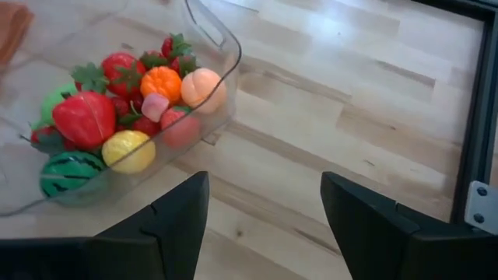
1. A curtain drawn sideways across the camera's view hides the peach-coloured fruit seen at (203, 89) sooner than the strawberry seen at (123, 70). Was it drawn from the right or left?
Right
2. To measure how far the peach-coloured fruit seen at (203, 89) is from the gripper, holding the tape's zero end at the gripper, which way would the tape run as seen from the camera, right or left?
Left
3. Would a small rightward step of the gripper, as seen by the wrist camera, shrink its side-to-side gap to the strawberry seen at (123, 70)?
No
